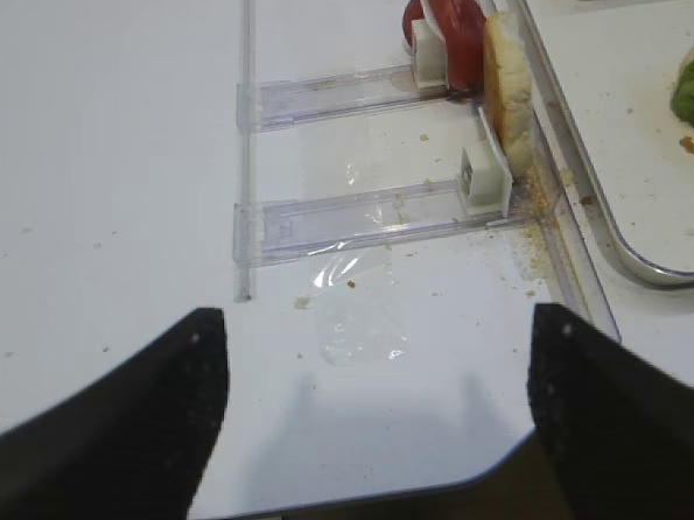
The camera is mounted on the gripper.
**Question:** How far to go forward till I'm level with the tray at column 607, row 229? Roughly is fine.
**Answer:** Roughly 18 cm

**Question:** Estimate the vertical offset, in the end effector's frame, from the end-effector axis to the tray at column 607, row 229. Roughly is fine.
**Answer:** 5 cm down

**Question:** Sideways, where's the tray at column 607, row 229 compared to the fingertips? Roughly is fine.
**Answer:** 13 cm to the right

